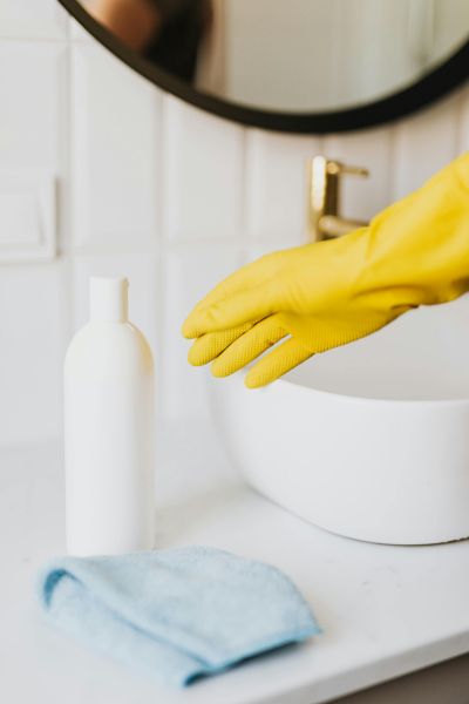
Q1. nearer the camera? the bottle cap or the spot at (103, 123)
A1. The bottle cap is in front.

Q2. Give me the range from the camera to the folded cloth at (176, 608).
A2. It's 97 cm away.

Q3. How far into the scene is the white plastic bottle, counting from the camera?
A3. 105 cm, roughly.

